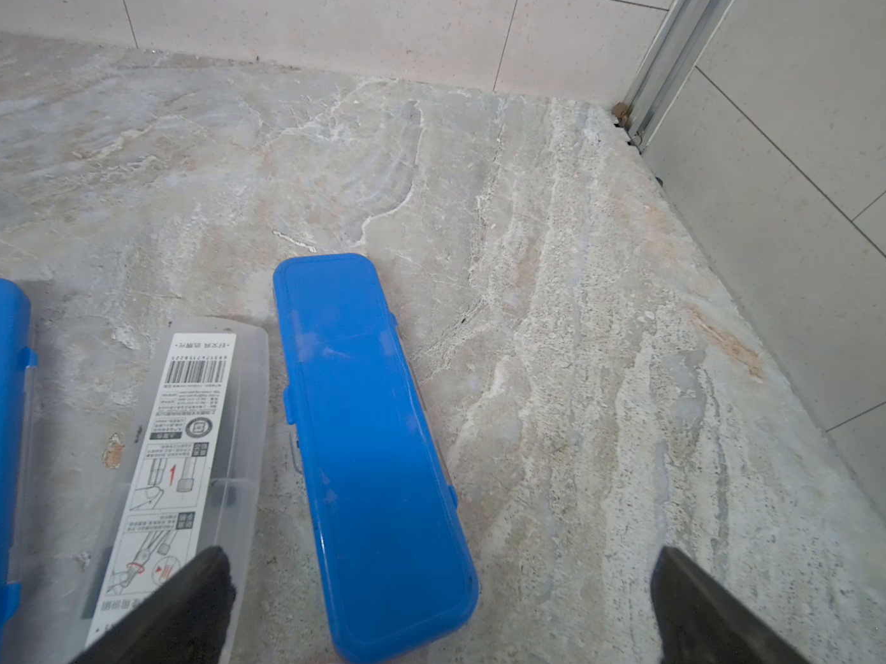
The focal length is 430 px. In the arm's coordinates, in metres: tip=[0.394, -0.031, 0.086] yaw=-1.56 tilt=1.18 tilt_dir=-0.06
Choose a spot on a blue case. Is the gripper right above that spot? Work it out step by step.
Blue case: at (398, 573)
Where the gripper would land: (404, 614)
Error right in the image ≈ -0.003 m
Error up in the image ≈ 0.011 m
Image right, in the arm's axes = (cos(yaw), sin(yaw)) = (cos(-1.56), sin(-1.56)) = (0.011, -1.000)
Image up, in the arm's axes = (-sin(yaw), cos(yaw)) = (1.000, 0.011)
Move = error right × image right + error up × image up = -0.003 × (0.011, -1.000) + 0.011 × (1.000, 0.011) = (0.011, 0.003) m
New position = tip + move = (0.394, -0.031) + (0.011, 0.003) = (0.405, -0.028) m
Length of the move = √(0.011² + 0.003²) = 0.011 m
Lined up (within 0.02 m)? 0.011 < 0.02, so yes
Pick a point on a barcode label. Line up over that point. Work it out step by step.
Barcode label: at (186, 371)
Where the gripper would land: (404, 614)
Error right in the image ≈ -0.092 m
Error up in the image ≈ 0.073 m
Image right, in the arm's axes = (cos(yaw), sin(yaw)) = (cos(-1.56), sin(-1.56)) = (0.011, -1.000)
Image up, in the arm's axes = (-sin(yaw), cos(yaw)) = (1.000, 0.011)
Move = error right × image right + error up × image up = -0.092 × (0.011, -1.000) + 0.073 × (1.000, 0.011) = (0.072, 0.093) m
New position = tip + move = (0.394, -0.031) + (0.072, 0.093) = (0.466, 0.062) m
Length of the move = √(0.072² + 0.093²) = 0.118 m
Lined up before the move (within 0.02 m)? 0.118 ≥ 0.02, so no
